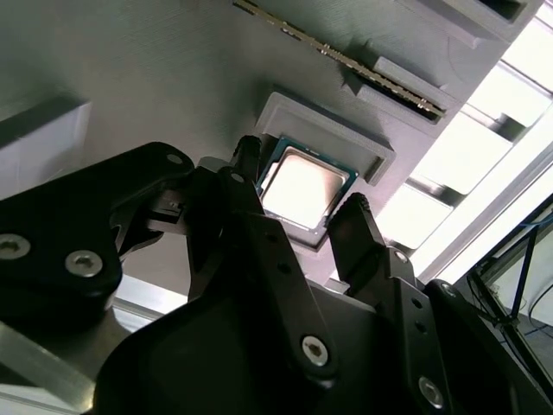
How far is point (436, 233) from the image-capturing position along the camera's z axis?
0.607ft

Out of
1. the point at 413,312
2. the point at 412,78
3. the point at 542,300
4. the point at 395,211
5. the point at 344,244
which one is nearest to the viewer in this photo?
the point at 413,312

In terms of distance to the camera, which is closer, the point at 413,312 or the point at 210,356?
the point at 210,356

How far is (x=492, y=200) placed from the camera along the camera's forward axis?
17.3cm

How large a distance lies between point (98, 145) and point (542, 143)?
20.4 cm

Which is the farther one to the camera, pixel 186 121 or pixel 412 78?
pixel 186 121

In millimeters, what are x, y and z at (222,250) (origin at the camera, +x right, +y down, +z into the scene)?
(-15, 13, 96)

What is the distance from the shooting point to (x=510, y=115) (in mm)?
150

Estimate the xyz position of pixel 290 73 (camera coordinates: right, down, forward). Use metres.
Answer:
(0.006, -0.053, 0.136)

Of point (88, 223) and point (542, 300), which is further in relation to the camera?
point (542, 300)

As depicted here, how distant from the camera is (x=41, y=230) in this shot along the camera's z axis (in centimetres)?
6.8

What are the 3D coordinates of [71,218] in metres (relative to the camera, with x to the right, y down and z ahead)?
(-0.045, 0.003, 0.074)

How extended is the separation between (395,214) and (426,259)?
1.53 inches

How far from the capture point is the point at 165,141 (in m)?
0.15

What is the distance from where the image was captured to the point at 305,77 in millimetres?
137

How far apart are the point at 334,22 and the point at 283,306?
107mm

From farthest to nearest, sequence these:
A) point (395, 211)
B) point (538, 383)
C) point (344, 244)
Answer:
point (538, 383) → point (395, 211) → point (344, 244)

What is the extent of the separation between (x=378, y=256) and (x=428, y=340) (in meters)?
0.04

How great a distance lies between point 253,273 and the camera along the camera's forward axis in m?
0.08

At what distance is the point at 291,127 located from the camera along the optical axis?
0.453ft

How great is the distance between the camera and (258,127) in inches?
5.40

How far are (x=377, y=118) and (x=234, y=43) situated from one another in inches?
2.57

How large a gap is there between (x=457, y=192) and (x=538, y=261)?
47.75 inches
